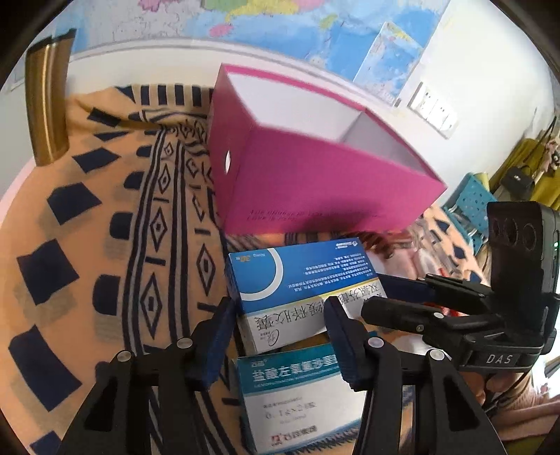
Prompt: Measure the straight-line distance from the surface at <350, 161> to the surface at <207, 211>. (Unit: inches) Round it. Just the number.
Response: 5

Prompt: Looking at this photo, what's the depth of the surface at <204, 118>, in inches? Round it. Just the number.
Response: 11

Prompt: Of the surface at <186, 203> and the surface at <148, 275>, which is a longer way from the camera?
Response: surface at <186, 203>

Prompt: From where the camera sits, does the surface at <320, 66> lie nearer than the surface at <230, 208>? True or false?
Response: False

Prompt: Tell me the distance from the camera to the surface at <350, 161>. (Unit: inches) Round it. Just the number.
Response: 6

